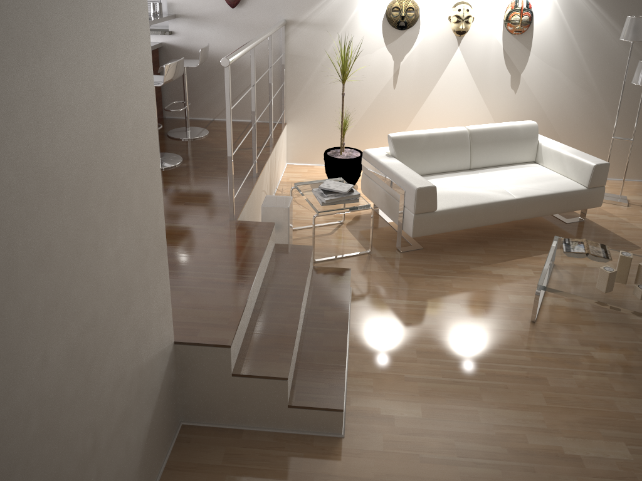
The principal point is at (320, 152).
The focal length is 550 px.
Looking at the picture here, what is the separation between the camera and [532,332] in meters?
3.23

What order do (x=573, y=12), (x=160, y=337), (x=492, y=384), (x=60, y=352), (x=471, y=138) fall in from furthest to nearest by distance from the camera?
(x=573, y=12) → (x=471, y=138) → (x=492, y=384) → (x=160, y=337) → (x=60, y=352)

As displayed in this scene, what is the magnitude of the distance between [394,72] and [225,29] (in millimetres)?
1722

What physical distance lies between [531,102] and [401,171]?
6.92ft

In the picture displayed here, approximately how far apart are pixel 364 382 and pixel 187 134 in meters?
3.09

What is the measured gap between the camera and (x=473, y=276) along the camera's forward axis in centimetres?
380

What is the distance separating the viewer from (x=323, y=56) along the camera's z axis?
17.8ft

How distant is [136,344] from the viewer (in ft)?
6.49

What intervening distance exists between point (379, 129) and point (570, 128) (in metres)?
1.90

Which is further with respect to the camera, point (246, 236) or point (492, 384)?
point (246, 236)

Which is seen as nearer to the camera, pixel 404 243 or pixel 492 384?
pixel 492 384

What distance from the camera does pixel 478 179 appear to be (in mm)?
4442

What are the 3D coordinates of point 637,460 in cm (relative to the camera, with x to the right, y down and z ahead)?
(139, 135, 240)

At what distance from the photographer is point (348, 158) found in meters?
5.10

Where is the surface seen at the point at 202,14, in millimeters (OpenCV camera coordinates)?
(-1170, -1360, 5405)

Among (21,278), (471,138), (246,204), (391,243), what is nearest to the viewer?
(21,278)

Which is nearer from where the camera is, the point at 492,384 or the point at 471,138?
the point at 492,384

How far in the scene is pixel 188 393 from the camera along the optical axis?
248 cm

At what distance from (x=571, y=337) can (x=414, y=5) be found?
322cm

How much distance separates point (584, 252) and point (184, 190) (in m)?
2.75

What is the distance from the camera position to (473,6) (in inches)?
204

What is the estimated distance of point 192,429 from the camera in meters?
2.50

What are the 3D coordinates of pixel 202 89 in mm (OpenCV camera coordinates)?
(-1216, -654, 5650)
